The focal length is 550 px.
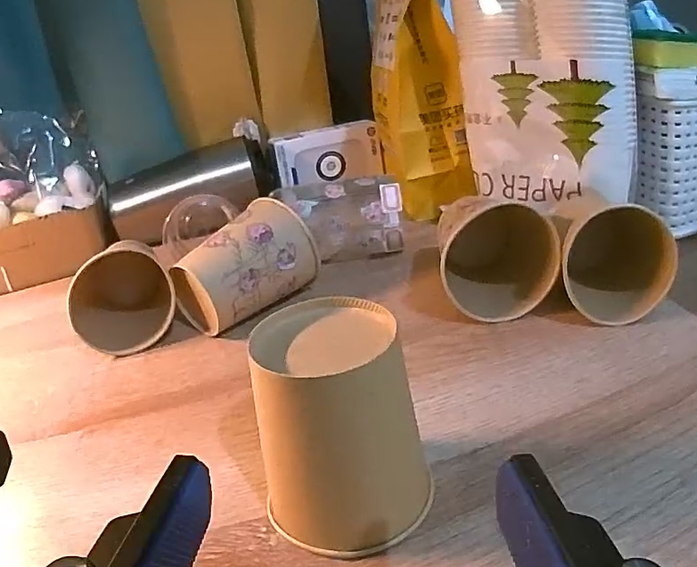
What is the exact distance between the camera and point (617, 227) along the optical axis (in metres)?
0.302

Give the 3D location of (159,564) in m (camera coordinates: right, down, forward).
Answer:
(-0.034, 0.049, 0.084)

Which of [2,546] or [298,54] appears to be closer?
[2,546]

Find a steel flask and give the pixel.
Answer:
(184, 185)

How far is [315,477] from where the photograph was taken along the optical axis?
0.580 feet

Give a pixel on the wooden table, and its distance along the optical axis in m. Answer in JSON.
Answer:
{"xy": [674, 448], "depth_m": 0.203}

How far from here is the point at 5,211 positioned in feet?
1.513

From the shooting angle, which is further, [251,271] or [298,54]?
[298,54]

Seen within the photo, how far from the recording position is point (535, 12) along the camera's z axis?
34.7 cm

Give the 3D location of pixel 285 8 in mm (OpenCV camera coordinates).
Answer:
(-64, -282, 510)

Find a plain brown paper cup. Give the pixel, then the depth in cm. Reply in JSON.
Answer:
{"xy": [340, 435], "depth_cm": 17.0}

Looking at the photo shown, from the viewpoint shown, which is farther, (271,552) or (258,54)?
(258,54)

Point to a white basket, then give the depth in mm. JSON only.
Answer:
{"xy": [687, 154], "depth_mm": 354}

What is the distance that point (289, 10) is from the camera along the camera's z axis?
0.512 m

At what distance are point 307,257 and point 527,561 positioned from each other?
291mm

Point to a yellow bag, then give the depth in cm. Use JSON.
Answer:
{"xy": [415, 92], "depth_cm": 46.4}

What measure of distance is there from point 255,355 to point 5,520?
16.5 centimetres

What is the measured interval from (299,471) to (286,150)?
0.432m

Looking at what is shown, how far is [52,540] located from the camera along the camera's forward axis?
7.84 inches

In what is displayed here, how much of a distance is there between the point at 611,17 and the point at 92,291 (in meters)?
0.400

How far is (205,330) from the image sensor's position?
0.356m

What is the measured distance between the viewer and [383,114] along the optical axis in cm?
50.9
